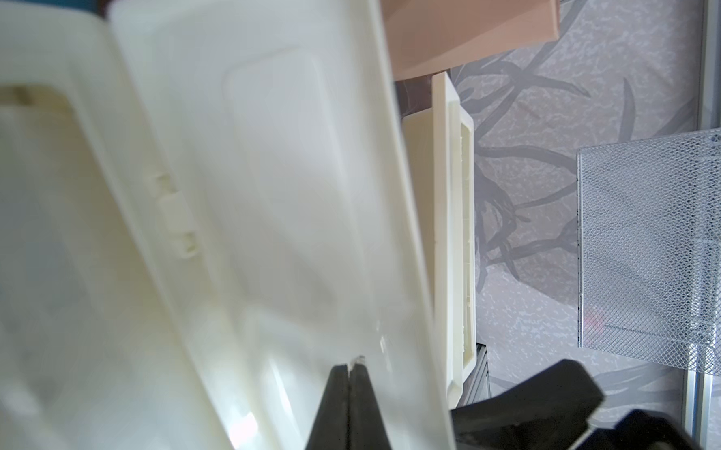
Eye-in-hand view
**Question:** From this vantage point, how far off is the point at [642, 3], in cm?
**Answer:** 47

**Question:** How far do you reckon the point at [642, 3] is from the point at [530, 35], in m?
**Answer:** 0.53

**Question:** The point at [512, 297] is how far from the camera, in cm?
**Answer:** 70

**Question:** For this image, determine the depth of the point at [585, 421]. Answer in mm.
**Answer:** 132

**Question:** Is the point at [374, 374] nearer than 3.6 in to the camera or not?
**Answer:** nope

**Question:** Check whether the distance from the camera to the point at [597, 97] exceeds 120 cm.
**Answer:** nope

